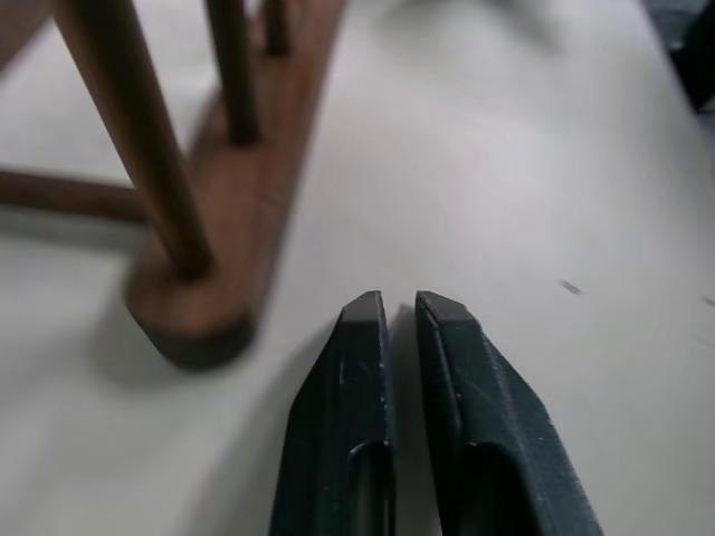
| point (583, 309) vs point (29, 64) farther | Point (29, 64). |
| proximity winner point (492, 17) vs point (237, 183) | Point (237, 183). |
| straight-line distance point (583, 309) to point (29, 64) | 18.2 centimetres. |
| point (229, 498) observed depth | 8.1 centimetres. |
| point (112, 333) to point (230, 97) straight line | 6.1 centimetres. |
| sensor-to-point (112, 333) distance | 9.6 centimetres. |
